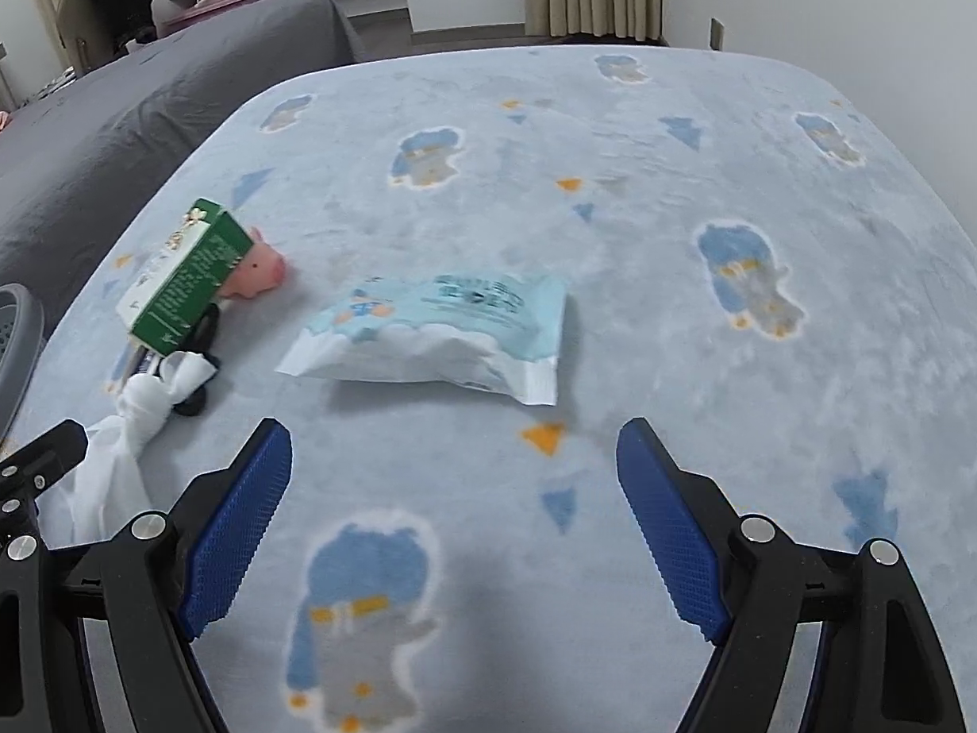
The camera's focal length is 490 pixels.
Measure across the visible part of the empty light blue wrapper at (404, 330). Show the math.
Physical size ~ 10.8 cm
Opposite edges: (307, 322), (560, 343)
Size in the image = sqrt((560 - 307)**2 + (343 - 322)**2) = 254 px
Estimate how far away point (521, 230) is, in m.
0.270
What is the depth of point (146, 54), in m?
0.980
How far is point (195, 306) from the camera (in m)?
0.223
